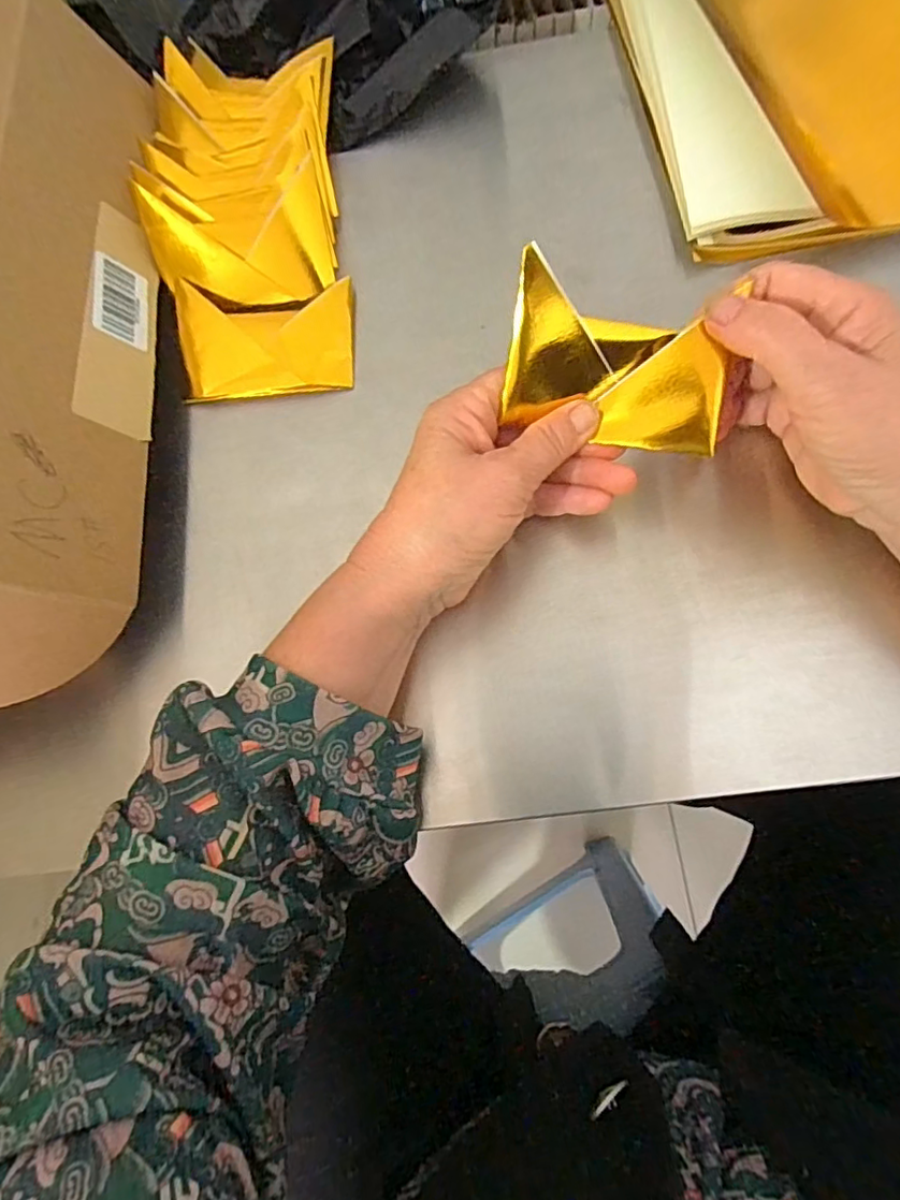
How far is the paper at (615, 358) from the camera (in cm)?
26.9
